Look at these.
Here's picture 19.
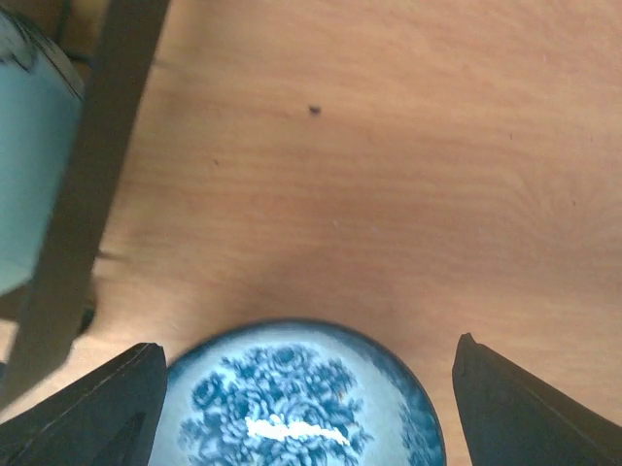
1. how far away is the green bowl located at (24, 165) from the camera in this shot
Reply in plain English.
The green bowl located at (24, 165) sits 119 mm from the camera.
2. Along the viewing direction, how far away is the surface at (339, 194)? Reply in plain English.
The surface at (339, 194) is at a depth of 189 mm.
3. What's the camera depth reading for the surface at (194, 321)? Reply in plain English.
The surface at (194, 321) has a depth from the camera of 179 mm.
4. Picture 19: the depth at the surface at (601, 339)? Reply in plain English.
The depth of the surface at (601, 339) is 211 mm.
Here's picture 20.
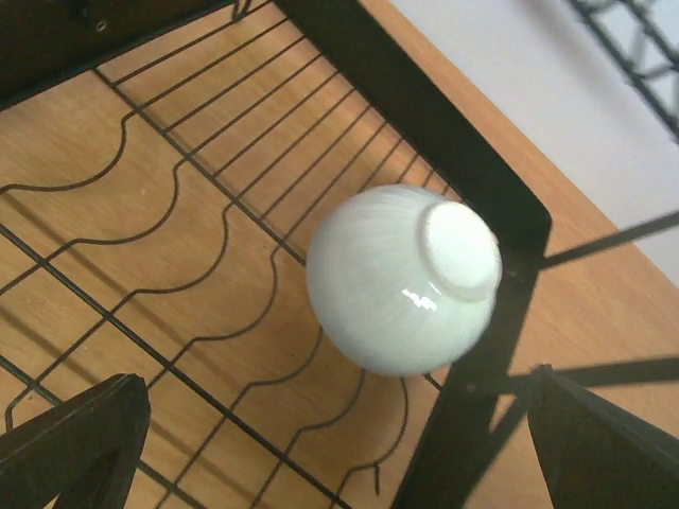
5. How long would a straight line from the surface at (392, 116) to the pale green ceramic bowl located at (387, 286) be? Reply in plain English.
The real-world distance between the surface at (392, 116) and the pale green ceramic bowl located at (387, 286) is approximately 171 mm.
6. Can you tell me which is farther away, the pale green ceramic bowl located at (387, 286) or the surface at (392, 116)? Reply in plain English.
In terms of distance to the camera, between the pale green ceramic bowl located at (387, 286) and the surface at (392, 116) the larger belongs to the surface at (392, 116).
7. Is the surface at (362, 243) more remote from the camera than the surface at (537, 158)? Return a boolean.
false
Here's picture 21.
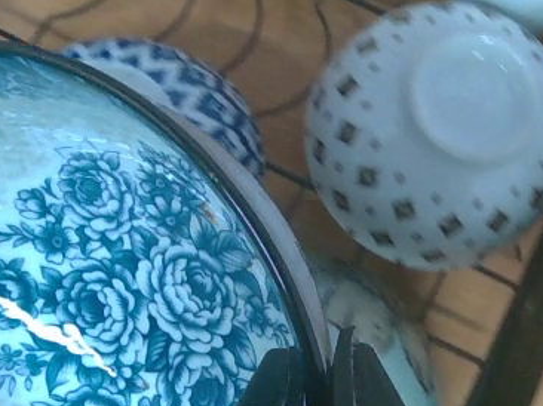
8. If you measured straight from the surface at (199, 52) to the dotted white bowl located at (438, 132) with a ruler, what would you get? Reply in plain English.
The segment joining the surface at (199, 52) and the dotted white bowl located at (438, 132) has a length of 128 mm.
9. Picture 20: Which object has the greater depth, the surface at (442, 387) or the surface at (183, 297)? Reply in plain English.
Seen from the camera, of the surface at (442, 387) and the surface at (183, 297) the further one is the surface at (442, 387).
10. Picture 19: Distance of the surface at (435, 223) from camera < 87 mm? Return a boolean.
false
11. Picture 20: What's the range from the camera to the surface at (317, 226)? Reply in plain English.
The distance between the lens and the surface at (317, 226) is 266 mm.
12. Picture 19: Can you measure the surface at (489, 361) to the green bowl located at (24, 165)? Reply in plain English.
A string stretched from the surface at (489, 361) to the green bowl located at (24, 165) would measure 144 mm.
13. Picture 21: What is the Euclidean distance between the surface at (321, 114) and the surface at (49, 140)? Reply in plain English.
distance from the surface at (321, 114) to the surface at (49, 140) is roughly 129 mm
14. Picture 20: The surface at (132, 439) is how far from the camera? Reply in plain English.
The camera is separated from the surface at (132, 439) by 86 mm.
